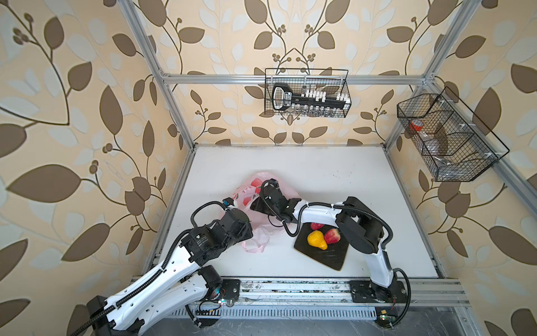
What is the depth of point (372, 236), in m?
0.519
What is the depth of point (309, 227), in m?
0.892
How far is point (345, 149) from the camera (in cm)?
123.7
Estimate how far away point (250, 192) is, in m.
0.863
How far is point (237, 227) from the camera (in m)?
0.557
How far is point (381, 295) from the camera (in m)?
0.644
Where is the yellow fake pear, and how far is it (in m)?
(315, 238), 0.814 m
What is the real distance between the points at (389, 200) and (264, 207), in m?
0.620
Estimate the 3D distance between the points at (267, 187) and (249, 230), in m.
0.167
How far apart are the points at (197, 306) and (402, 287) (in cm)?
74.4
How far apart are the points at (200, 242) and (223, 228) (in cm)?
6.7
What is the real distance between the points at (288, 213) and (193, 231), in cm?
29.9
